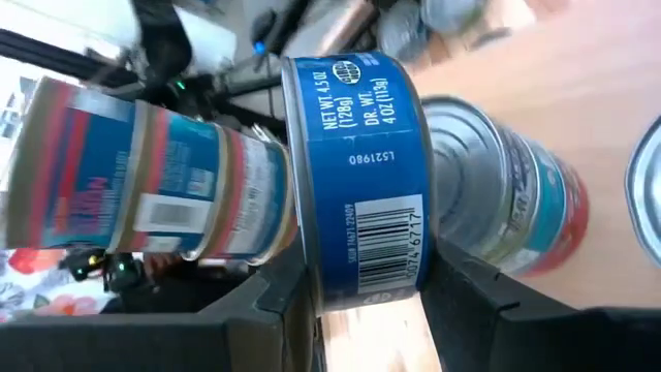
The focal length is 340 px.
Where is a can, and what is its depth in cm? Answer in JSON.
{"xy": [356, 125], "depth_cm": 7.8}
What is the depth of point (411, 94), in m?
0.08
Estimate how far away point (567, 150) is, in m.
0.20
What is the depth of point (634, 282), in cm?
16.3
